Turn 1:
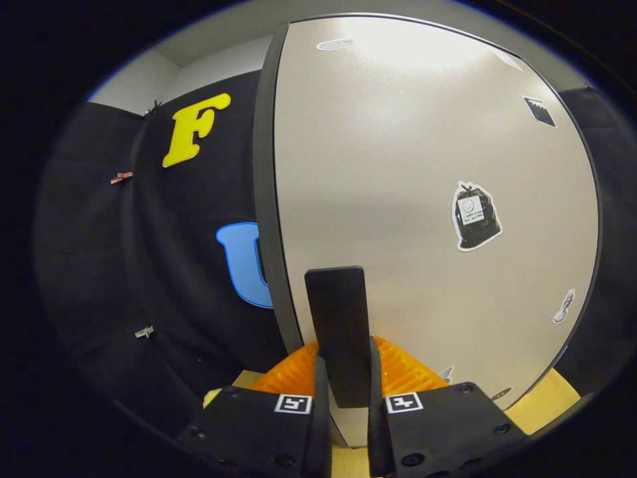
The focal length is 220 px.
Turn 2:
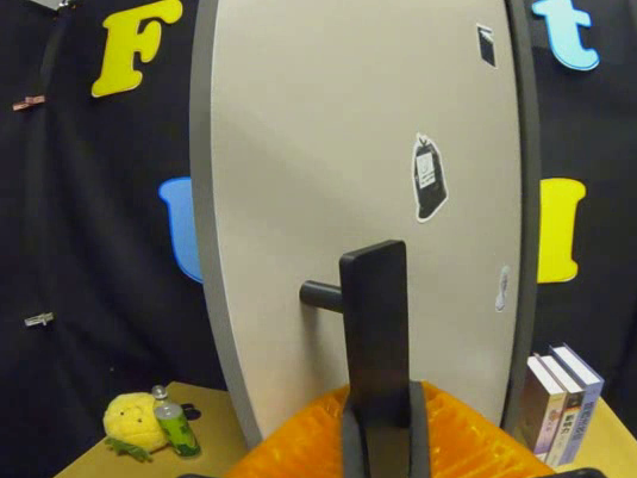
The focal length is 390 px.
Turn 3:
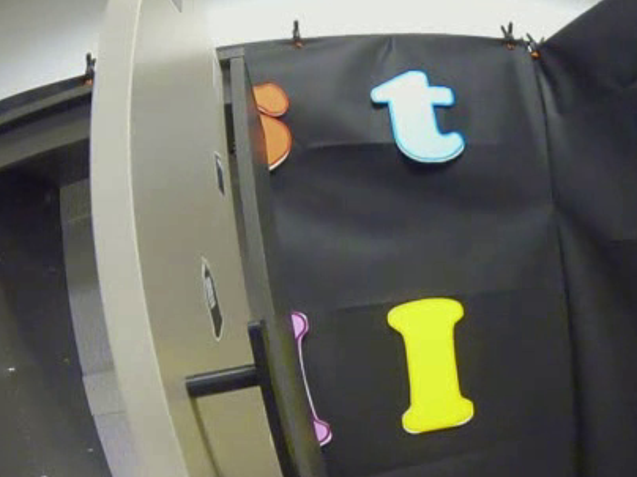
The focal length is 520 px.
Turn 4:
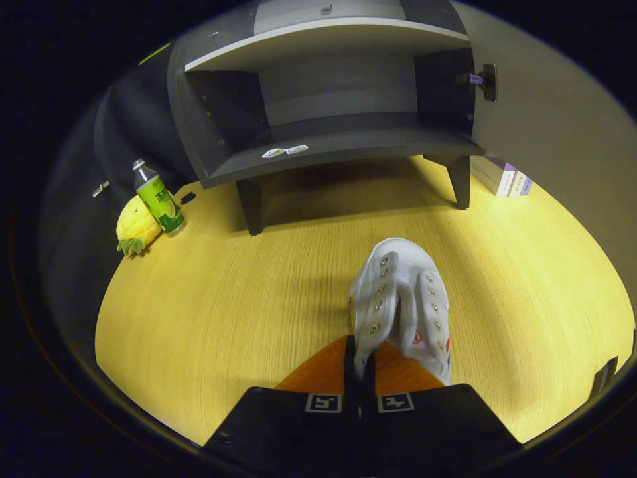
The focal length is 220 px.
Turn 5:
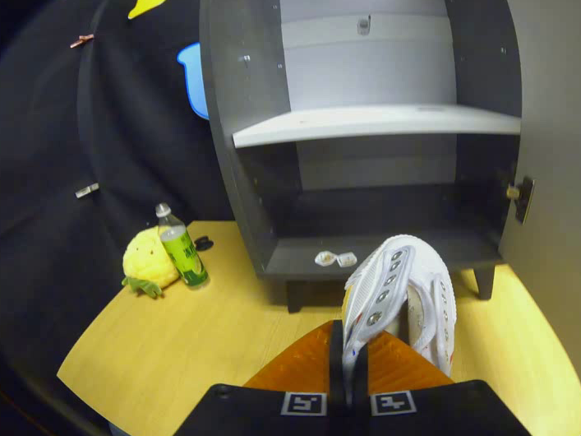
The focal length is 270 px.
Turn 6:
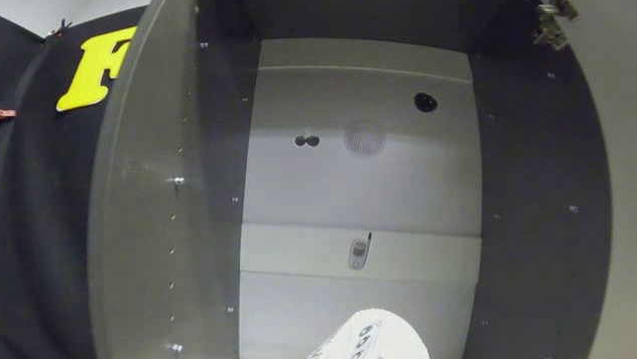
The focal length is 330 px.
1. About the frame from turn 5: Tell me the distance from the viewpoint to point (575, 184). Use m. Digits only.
0.129
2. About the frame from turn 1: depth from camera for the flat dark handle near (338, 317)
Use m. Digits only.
0.103
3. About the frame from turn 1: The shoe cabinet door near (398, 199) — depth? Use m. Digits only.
0.115
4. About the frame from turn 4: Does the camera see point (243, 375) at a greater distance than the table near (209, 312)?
nope
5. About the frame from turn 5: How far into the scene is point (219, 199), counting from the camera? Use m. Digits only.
0.749
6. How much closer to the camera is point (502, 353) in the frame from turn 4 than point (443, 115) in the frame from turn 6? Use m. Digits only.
0.369
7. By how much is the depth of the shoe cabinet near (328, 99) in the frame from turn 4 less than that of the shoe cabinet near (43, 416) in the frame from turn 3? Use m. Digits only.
0.221
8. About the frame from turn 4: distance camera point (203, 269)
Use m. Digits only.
0.289
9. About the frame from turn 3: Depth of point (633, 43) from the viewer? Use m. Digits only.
0.850
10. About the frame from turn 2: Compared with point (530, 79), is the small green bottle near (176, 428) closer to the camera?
nope
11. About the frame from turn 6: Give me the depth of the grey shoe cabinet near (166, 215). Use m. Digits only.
0.244
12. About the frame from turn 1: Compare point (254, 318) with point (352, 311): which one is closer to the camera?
point (352, 311)
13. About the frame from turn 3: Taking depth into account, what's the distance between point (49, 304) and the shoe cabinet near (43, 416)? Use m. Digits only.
0.204
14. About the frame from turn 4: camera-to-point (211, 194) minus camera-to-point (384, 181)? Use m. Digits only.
0.118
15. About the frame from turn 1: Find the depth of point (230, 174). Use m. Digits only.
0.620
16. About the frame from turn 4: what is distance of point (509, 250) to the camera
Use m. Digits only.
0.204
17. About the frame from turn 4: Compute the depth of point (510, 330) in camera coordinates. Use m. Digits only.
0.136
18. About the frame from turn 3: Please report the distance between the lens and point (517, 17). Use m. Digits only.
1.282
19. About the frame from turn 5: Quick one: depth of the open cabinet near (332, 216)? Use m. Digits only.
0.461
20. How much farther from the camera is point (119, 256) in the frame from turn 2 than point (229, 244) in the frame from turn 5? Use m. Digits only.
0.267
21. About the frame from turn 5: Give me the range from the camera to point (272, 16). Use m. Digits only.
0.363
